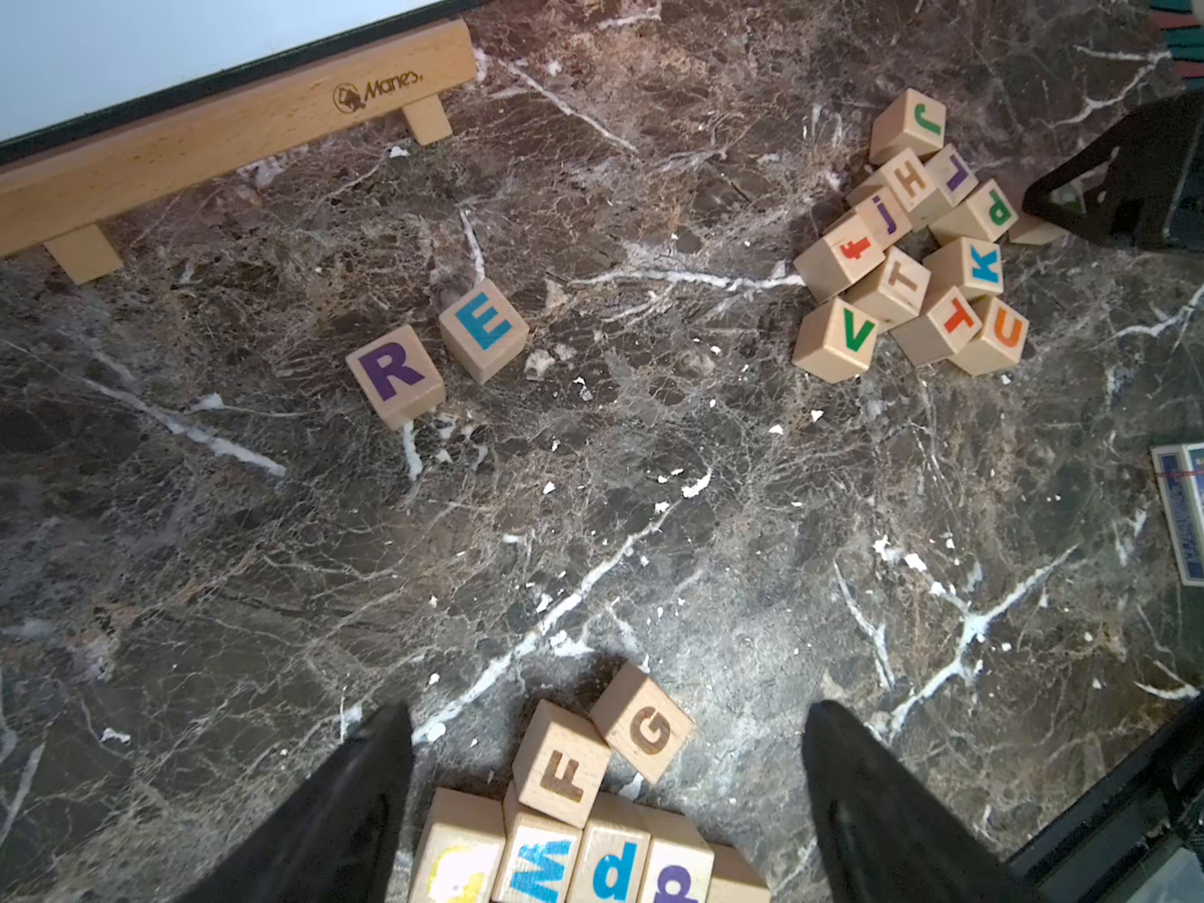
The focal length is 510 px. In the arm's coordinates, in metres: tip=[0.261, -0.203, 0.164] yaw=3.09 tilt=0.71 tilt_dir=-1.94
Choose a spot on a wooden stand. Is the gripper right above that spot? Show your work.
Wooden stand: at (38, 202)
Where the gripper would land: (518, 617)
Error right in the image ≈ -0.167 m
Error up in the image ≈ 0.135 m
Image right, in the arm's axes = (cos(yaw), sin(yaw)) = (cos(3.09), sin(3.09)) = (-0.999, 0.052)
Image up, in the arm's axes = (-sin(yaw), cos(yaw)) = (-0.052, -0.999)
Move = error right × image right + error up × image up = -0.167 × (-0.999, 0.052) + 0.135 × (-0.052, -0.999) = (0.160, -0.144) m
New position = tip + move = (0.261, -0.203) + (0.160, -0.144) = (0.421, -0.347) m
Length of the move = √(0.160² + (-0.144)²) = 0.215 m
Lined up (within 0.02 m)? 0.215 ≥ 0.02, so no
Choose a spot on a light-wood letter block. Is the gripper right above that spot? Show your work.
Light-wood letter block: at (395, 371)
Where the gripper would land: (518, 617)
Error right in the image ≈ -0.057 m
Error up in the image ≈ 0.097 m
Image right, in the arm's axes = (cos(yaw), sin(yaw)) = (cos(3.09), sin(3.09)) = (-0.999, 0.052)
Image up, in the arm's axes = (-sin(yaw), cos(yaw)) = (-0.052, -0.999)
Move = error right × image right + error up × image up = -0.057 × (-0.999, 0.052) + 0.097 × (-0.052, -0.999) = (0.052, -0.100) m
New position = tip + move = (0.261, -0.203) + (0.052, -0.100) = (0.313, -0.303) m
Length of the move = √(0.052² + (-0.100)²) = 0.113 m
Lined up (within 0.02 m)? 0.113 ≥ 0.02, so no
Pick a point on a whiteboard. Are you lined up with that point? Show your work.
Whiteboard: at (74, 45)
Where the gripper would land: (518, 617)
Error right in the image ≈ -0.155 m
Error up in the image ≈ 0.178 m
Image right, in the arm's axes = (cos(yaw), sin(yaw)) = (cos(3.09), sin(3.09)) = (-0.999, 0.052)
Image up, in the arm's axes = (-sin(yaw), cos(yaw)) = (-0.052, -0.999)
Move = error right × image right + error up × image up = -0.155 × (-0.999, 0.052) + 0.178 × (-0.052, -0.999) = (0.146, -0.186) m
New position = tip + move = (0.261, -0.203) + (0.146, -0.186) = (0.407, -0.389) m
Length of the move = √(0.146² + (-0.186)²) = 0.236 m
Lined up (within 0.02 m)? 0.236 ≥ 0.02, so no
